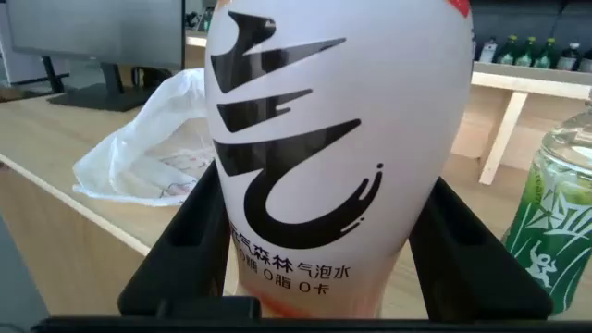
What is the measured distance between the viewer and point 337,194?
7.1 centimetres

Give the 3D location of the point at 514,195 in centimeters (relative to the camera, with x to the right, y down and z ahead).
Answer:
(33.8, 4.6, 47.0)

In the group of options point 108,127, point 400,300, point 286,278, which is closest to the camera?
point 286,278

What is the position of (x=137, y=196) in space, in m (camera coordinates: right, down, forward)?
(-0.216, 0.042, 0.417)

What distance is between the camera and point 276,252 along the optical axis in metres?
0.083

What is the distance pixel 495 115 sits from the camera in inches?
20.84

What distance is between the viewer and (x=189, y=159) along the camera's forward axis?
547 millimetres

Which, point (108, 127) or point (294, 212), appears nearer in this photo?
point (294, 212)

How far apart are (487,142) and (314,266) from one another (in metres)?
0.577

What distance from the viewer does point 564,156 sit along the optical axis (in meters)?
0.225

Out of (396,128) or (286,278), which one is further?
(286,278)

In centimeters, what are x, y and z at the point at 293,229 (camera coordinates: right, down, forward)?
(0.0, 1.6, 7.7)

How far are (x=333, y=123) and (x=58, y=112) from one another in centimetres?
95.4

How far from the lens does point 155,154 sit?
1.803ft

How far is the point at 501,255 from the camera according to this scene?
0.074 m

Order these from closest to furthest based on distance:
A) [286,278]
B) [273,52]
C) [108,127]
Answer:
[273,52]
[286,278]
[108,127]

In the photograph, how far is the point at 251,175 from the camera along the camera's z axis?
74 millimetres

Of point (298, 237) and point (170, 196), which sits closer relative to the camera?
point (298, 237)

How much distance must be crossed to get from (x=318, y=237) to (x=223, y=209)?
0.034 m

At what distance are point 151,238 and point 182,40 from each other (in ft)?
1.784

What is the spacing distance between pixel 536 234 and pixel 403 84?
0.272 metres

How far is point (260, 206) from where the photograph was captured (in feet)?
0.254

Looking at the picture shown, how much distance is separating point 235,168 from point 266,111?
19mm
